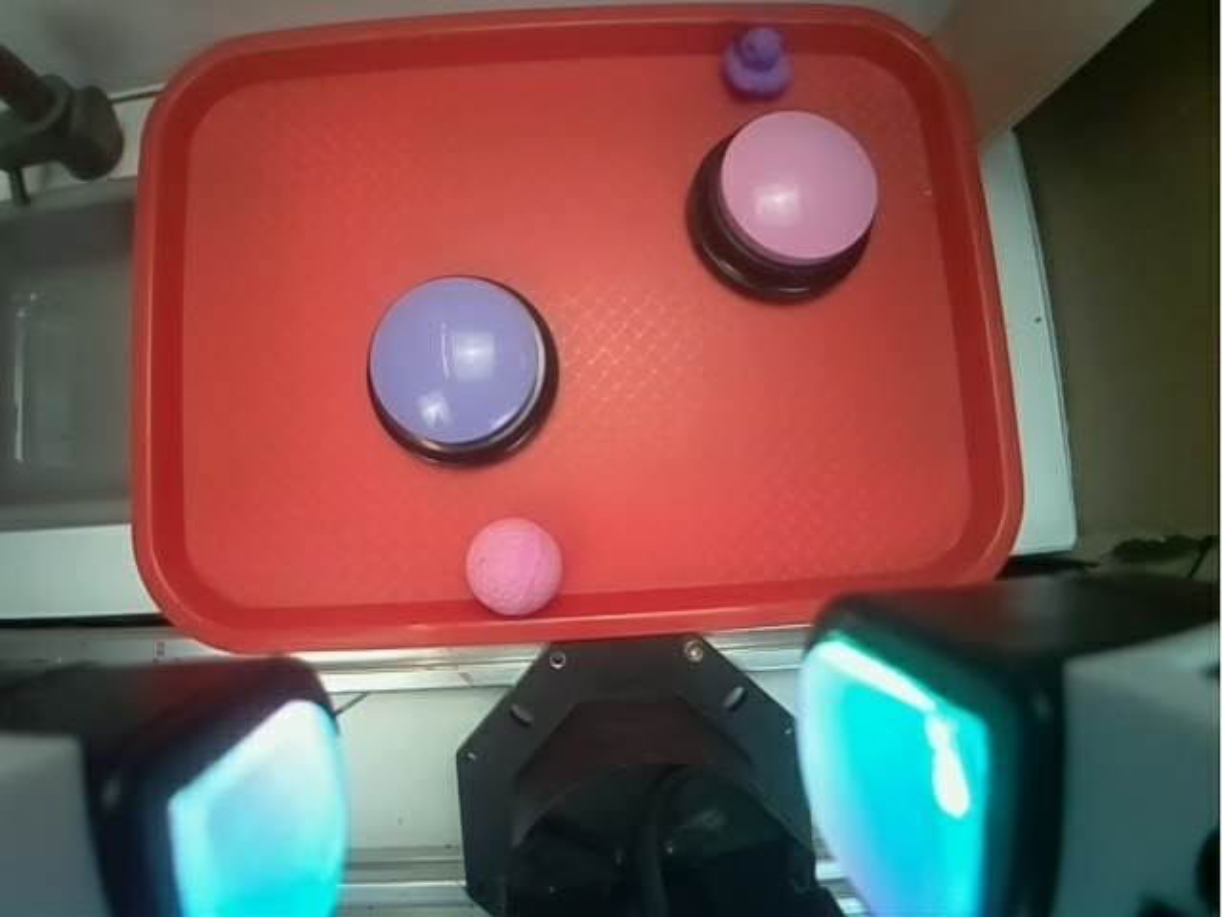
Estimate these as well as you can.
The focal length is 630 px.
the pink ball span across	3.9cm
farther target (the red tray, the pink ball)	the red tray
